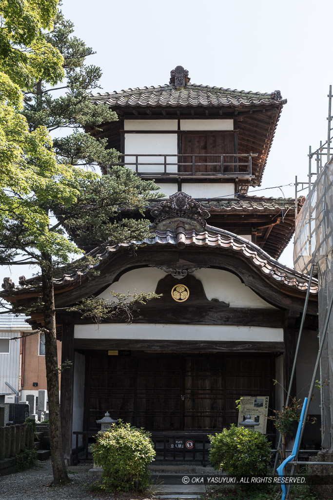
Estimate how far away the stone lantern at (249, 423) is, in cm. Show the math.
Endpoints: (243, 415), (259, 424)
Physical size ≈ 33.1 cm
Apparent size = √((259 - 243)² + (424 - 415)²) = 18 px
Focal length ≈ 510 px
Distance from the camera = focal length × physical size / apparent size = 510 × 33.1 / 18 = 937.8 cm
